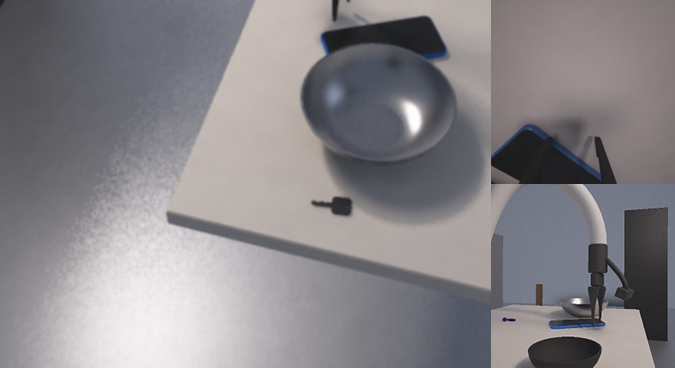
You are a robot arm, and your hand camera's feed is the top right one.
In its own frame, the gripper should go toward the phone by 2.5 centimetres left and 4.6 centimetres down.
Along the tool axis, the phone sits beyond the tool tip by 0.6 centimetres.
